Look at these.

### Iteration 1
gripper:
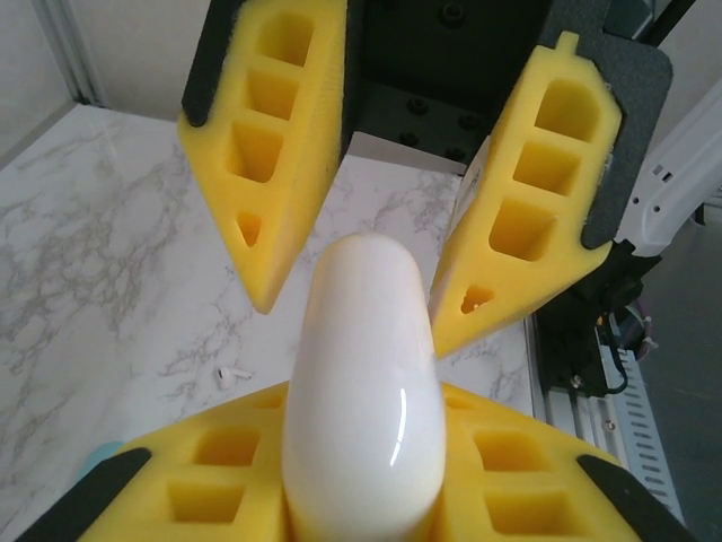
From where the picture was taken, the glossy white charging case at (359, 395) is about 5.9 centimeters away.
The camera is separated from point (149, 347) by 44.4 centimeters.
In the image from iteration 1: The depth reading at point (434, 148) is 14.5 centimeters.

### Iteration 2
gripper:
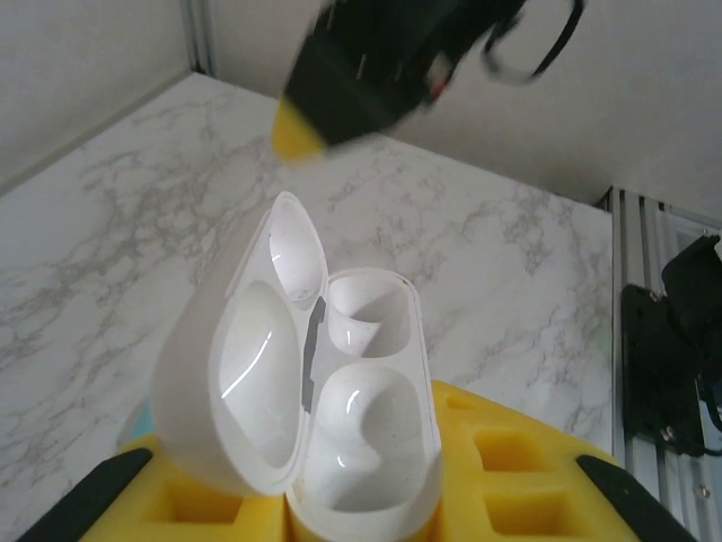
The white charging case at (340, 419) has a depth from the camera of 6.6 centimeters.
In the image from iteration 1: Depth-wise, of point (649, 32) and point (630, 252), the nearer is point (649, 32).
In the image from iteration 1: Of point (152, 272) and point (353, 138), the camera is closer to point (152, 272).
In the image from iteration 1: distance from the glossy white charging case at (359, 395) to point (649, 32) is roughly 8.6 centimeters
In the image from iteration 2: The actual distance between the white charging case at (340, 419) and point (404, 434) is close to 1.0 centimeters.
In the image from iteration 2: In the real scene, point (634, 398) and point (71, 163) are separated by 70.3 centimeters, point to point.
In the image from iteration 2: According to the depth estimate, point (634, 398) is 42.8 centimeters from the camera.
